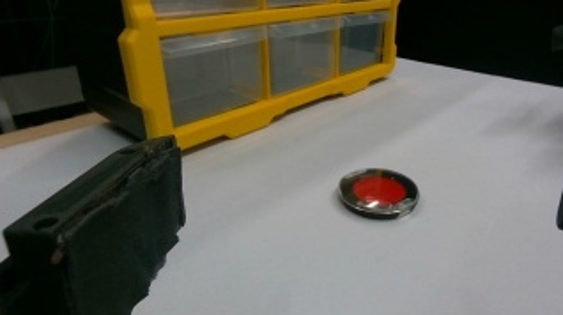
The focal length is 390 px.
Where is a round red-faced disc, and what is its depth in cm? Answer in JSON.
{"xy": [377, 190], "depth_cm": 29.5}
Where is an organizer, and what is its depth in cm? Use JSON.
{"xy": [250, 34], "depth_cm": 37.8}
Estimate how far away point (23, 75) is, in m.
1.412
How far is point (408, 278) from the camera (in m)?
0.223
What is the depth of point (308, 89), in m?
0.470
